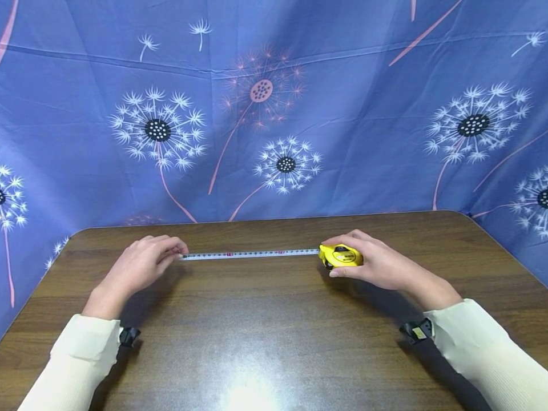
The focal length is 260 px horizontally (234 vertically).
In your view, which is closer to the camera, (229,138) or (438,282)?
(438,282)

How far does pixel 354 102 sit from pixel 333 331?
0.451 m

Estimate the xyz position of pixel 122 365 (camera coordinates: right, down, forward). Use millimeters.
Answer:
(-245, 288, 399)

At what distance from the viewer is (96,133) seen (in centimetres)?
46.4

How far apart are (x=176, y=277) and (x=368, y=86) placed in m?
0.545

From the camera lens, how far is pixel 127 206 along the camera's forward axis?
0.604m

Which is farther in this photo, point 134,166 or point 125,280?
point 134,166

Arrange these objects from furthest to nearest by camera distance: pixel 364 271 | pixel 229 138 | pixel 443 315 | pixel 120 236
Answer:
pixel 120 236
pixel 229 138
pixel 364 271
pixel 443 315

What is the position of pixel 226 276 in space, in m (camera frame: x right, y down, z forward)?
(-0.102, 0.166, 0.552)

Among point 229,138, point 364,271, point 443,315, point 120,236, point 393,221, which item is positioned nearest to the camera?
point 443,315

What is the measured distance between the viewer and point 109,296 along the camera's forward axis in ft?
1.151

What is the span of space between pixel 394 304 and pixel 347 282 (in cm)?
8.6

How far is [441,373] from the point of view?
439 mm

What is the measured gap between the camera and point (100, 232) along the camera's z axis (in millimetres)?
646

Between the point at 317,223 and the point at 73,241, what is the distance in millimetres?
632

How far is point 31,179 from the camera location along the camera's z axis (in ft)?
1.596

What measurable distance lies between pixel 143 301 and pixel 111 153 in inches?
13.18

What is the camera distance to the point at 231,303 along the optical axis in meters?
0.498

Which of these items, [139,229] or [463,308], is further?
[139,229]

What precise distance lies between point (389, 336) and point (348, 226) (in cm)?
29.0

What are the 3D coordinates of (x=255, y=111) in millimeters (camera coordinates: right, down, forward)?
(-35, -191, 488)

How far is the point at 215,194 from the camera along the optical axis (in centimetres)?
61.6

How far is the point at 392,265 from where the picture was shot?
16.92 inches
